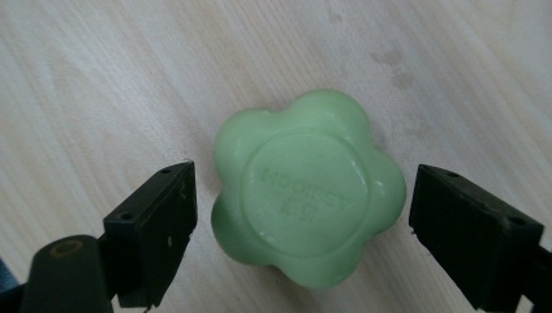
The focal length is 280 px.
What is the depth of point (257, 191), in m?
0.084
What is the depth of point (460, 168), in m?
0.117
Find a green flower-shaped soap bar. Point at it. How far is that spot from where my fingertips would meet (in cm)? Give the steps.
Where the fingertips would meet: at (297, 178), depth ≈ 11.2 cm
Green flower-shaped soap bar: at (313, 194), depth ≈ 8.4 cm
Ahead = object depth − fingertip depth = 8.4 − 11.2 = -2.8 cm
Right of the fingertips ≈ 0.2 cm
Down from the fingertips ≈ 0.3 cm
Total distance = √(ahead² + right² + down²) = √((-2.8)² + 0.2² + 0.3²) = 2.8 cm
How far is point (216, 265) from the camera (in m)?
0.122
